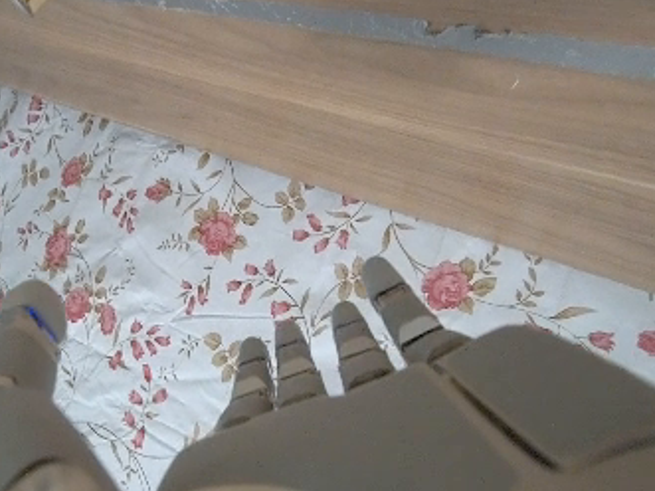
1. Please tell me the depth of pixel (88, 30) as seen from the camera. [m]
0.423 metres.
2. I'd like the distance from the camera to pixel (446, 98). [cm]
31.9 centimetres.
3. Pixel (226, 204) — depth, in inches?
23.3 inches.
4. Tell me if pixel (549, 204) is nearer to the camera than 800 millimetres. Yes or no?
Yes.
